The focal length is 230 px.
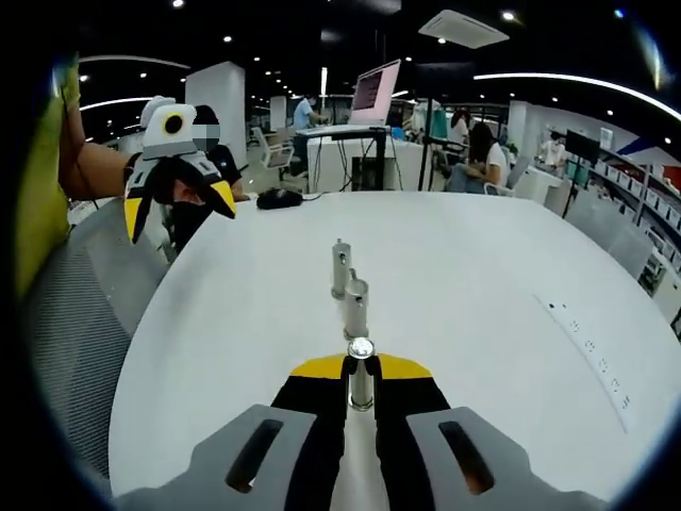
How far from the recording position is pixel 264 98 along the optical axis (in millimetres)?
4358

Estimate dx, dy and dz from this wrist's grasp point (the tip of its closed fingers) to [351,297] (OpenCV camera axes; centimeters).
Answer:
(-0.6, -2.9, 5.6)

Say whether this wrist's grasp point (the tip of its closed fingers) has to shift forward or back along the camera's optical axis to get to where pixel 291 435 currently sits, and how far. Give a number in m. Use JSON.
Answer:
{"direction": "back", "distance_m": 0.080}

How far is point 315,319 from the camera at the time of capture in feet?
0.766

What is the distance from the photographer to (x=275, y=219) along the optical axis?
1.451 feet

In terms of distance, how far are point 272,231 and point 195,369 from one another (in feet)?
0.941

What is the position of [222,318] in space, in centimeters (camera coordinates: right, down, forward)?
(-15.2, 7.1, 22.3)

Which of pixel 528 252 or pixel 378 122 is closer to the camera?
pixel 528 252

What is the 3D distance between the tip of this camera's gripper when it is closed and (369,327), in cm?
10.3

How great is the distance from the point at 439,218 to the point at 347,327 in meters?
0.360

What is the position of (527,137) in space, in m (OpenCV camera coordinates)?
(3.936, -2.725, 3.444)

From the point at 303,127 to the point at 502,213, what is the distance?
3.329 m

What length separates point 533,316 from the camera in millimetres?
227

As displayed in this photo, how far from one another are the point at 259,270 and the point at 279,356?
147 millimetres

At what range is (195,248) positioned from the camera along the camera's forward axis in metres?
0.345

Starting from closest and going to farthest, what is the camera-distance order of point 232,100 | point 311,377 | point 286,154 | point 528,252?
point 311,377 < point 528,252 < point 286,154 < point 232,100

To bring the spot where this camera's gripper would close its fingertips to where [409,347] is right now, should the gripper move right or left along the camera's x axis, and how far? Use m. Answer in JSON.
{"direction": "right", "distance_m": 0.050}

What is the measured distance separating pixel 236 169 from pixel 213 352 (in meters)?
1.263

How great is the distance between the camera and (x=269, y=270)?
0.990 ft

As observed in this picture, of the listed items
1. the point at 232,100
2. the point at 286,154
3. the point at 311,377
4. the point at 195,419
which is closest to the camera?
the point at 311,377

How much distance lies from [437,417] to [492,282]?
0.974ft

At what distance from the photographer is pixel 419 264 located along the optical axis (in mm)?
325

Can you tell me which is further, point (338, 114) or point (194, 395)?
point (338, 114)

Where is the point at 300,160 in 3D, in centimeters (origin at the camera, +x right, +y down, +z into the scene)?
(-70.4, -127.9, 271.5)

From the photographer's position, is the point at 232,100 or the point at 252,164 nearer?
the point at 232,100

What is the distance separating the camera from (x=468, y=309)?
0.813ft

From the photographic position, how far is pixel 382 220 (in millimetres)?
447
